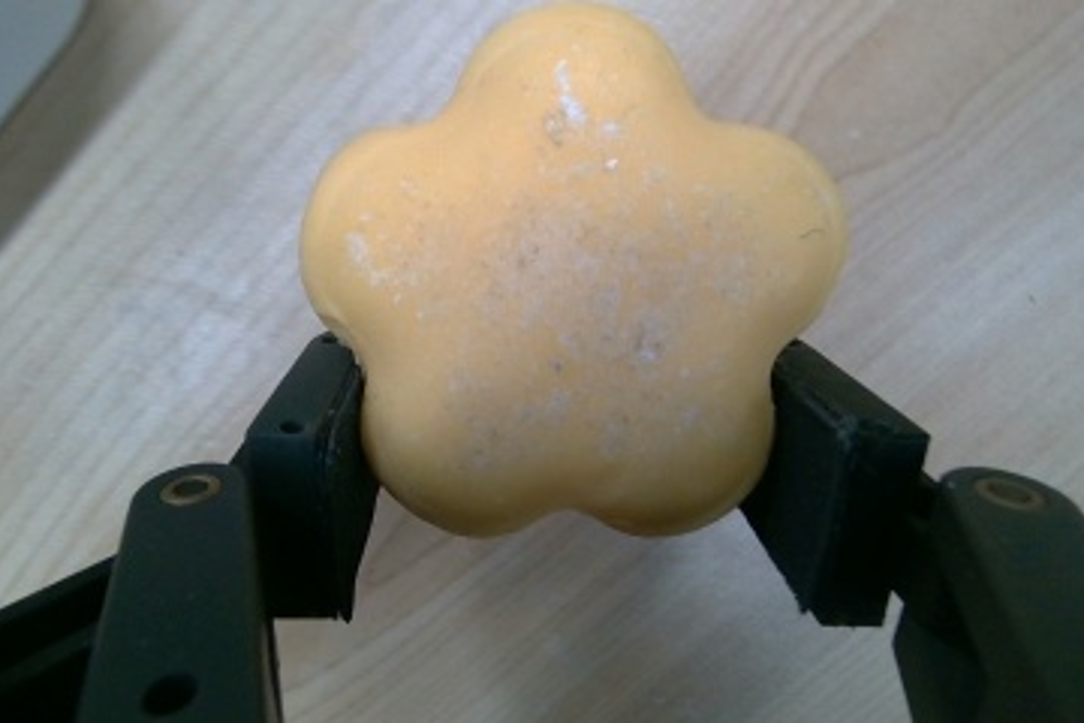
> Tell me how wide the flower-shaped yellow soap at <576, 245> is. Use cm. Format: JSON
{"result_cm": 6.4}
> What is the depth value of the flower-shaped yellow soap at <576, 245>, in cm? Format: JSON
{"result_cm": 7.4}
